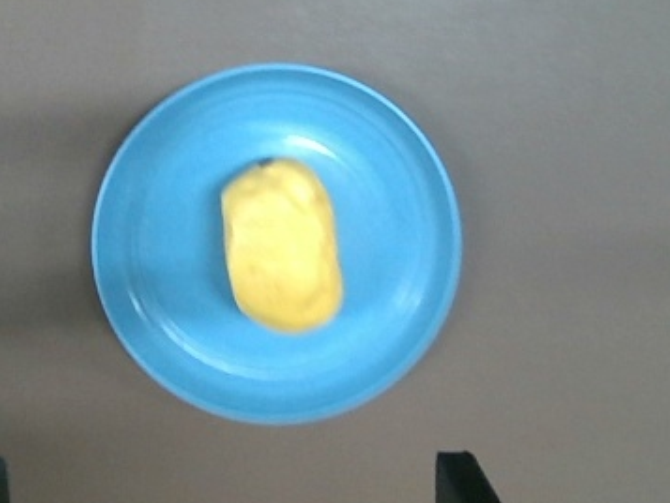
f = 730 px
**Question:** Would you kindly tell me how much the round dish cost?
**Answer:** Sorry, I can't tell from the photo.

**Question:** I'd like the distance from the camera to the surface at x=179, y=391. No need to be exact. Tell me briefly.
**Answer:** The camera is separated from the surface at x=179, y=391 by 406mm.

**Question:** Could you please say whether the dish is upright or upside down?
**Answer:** The dish is upright, with its inside facing up.

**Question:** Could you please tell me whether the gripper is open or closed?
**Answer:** It appears open.

**Question:** What's the distance from my viewpoint to the plate near x=158, y=220? No need to be exact. Tell me briefly.
**Answer:** The plate near x=158, y=220 is at a depth of 393mm.

**Question:** Give me the range from the camera to the potato near x=284, y=246. No need to be exact. Answer in a sentence.
**Answer:** The camera sees the potato near x=284, y=246 at a depth of 362mm.

